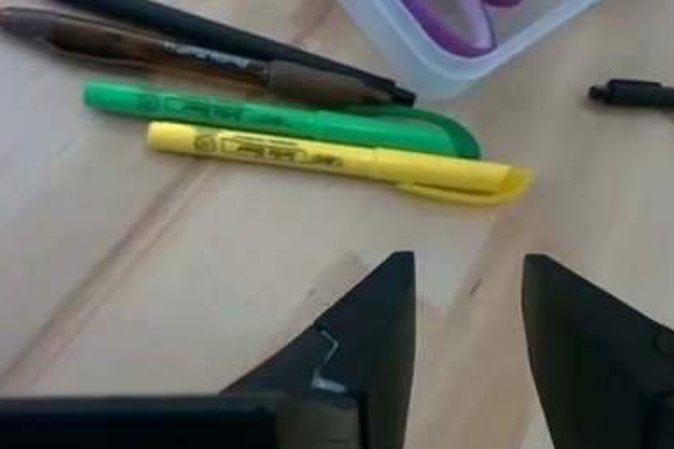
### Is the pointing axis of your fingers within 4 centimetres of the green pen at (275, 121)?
no

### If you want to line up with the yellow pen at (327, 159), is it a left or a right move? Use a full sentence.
To bring the tool in line with the yellow pen at (327, 159), nudge it left.

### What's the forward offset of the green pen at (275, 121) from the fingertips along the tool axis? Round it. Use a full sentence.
The gripper's remaining advance to be level with the green pen at (275, 121) is 10 centimetres.

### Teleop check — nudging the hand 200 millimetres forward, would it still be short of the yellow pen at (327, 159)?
no

